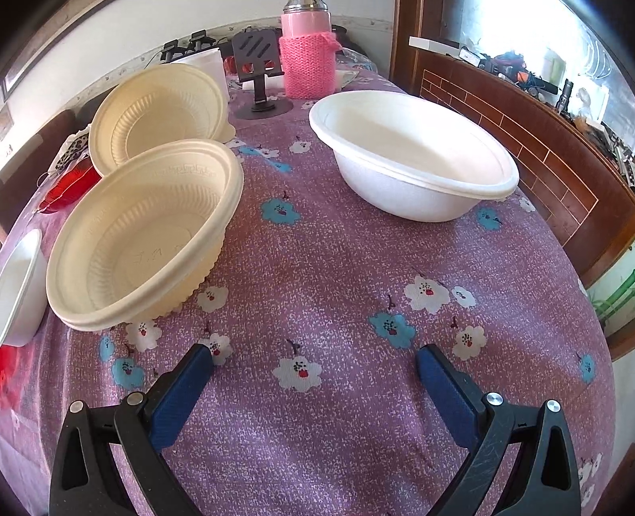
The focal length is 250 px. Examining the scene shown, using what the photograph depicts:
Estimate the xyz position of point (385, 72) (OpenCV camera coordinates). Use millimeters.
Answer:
(449, -1240, 1243)

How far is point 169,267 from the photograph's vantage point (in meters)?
0.083

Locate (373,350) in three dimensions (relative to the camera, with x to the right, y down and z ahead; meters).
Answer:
(0.027, 0.044, 0.110)

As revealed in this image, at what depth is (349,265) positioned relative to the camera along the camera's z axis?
138mm

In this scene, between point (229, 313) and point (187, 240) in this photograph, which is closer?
point (229, 313)

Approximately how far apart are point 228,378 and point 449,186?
0.138 m

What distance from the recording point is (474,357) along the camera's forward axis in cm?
10.3

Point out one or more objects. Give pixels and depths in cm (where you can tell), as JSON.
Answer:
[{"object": "white bowl", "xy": [414, 154], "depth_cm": 19.5}, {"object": "wooden sideboard", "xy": [539, 138]}, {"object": "pink knitted flask", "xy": [308, 59]}, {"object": "tilted cream bowl", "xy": [158, 115], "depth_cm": 19.5}, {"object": "black phone stand", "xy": [259, 70], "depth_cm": 24.8}]

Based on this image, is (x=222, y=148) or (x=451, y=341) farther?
(x=222, y=148)

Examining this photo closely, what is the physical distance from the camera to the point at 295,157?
20.9 centimetres

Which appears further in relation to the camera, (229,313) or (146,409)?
(229,313)

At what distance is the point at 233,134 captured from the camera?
0.640ft

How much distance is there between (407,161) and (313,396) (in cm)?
19.3

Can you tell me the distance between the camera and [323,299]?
0.413 feet

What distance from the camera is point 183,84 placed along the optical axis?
183 millimetres

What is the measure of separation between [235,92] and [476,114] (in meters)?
0.816

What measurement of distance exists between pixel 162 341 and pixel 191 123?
0.227 m

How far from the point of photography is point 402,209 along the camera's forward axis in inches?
5.66
